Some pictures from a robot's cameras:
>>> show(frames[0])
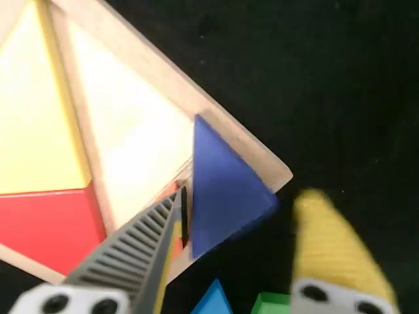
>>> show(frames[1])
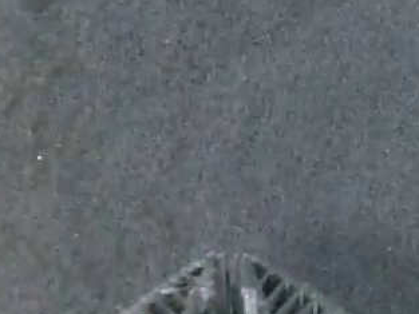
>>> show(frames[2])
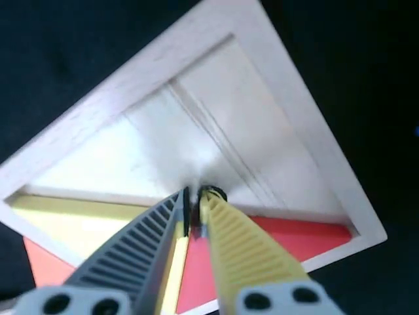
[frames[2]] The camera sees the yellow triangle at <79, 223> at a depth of 11.7 cm.
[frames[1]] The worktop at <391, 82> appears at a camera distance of 16.9 cm.
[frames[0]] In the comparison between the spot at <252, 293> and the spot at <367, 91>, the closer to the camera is the spot at <367, 91>.
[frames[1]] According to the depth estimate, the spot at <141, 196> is 15.7 cm from the camera.
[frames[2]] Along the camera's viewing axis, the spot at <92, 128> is 9.5 cm out.
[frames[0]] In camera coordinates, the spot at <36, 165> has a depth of 11.7 cm.
